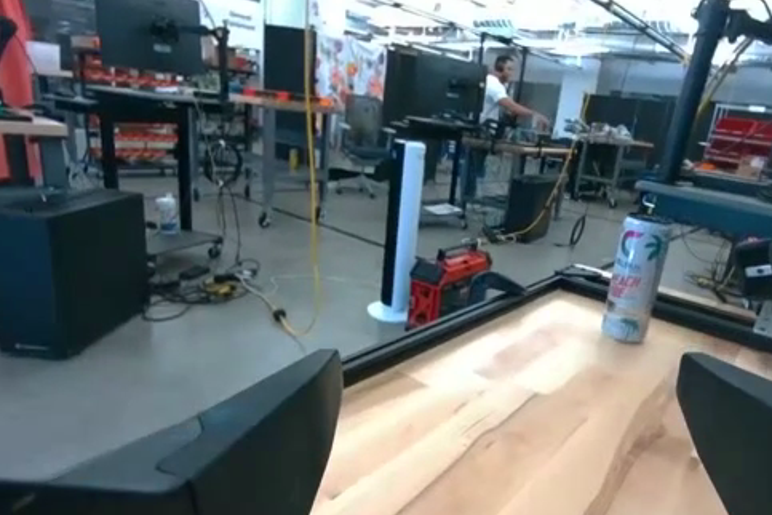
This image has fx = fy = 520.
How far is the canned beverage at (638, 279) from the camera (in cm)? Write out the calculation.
Real size: about 5.8 cm
Edge pixels: (612, 273), (659, 284)
Apparent size = sqrt((659 - 612)^2 + (284 - 273)^2) = 48 px
Depth = focal length * real size / apparent size = 520 * 5.8 / 48 = 62.8 cm
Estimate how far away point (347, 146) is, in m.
4.735
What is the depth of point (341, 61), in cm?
457.1
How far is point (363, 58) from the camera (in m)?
4.673
